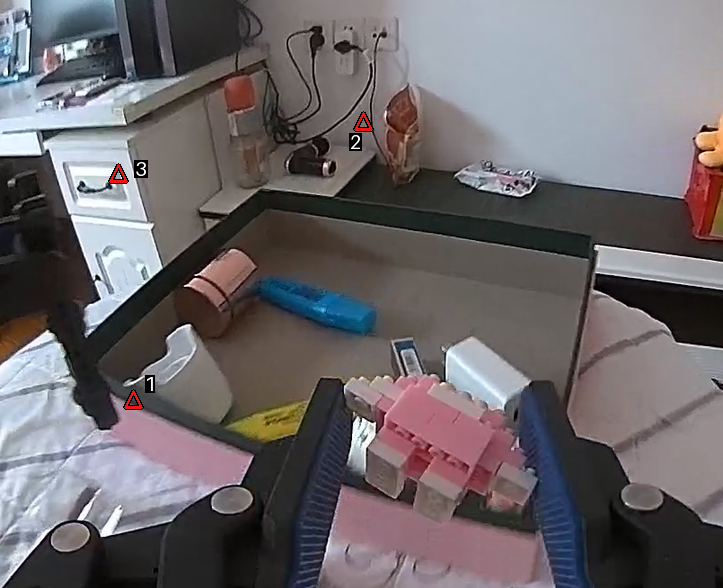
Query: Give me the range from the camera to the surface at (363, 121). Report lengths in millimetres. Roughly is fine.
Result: 1376
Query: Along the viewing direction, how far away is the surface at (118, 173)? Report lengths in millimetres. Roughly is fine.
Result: 1063
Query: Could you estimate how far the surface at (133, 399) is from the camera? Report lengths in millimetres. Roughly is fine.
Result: 281
